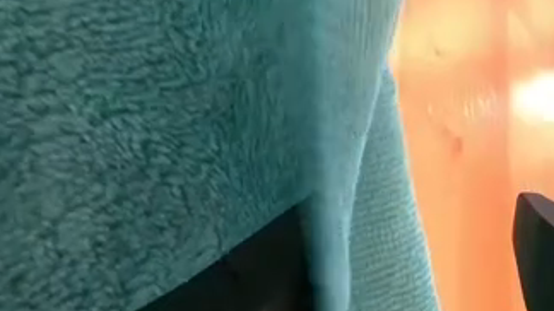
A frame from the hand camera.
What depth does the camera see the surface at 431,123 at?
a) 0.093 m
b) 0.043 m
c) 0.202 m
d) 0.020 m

c)

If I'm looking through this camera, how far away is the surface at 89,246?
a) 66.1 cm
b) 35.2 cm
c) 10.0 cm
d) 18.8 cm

c)

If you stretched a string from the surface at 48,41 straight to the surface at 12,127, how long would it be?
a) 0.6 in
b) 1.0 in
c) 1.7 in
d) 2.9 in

a)

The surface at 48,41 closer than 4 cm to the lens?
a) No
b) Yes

a)

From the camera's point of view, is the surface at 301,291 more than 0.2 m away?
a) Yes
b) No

b)

